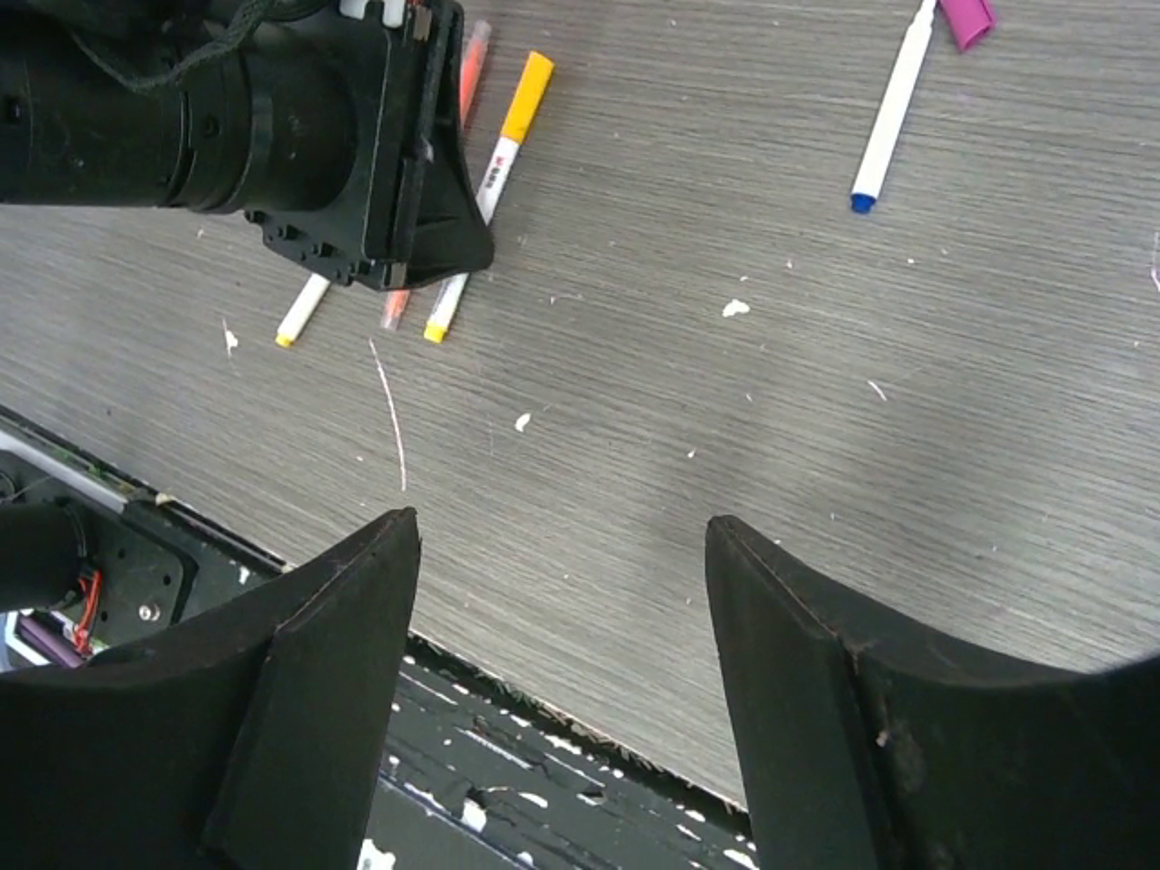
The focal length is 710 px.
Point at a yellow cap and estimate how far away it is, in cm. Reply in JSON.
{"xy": [537, 71], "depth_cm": 32.2}
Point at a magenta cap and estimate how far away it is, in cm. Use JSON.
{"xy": [968, 35], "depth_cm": 25.8}
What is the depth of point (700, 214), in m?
0.301
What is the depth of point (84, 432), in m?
0.443
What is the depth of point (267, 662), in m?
0.078
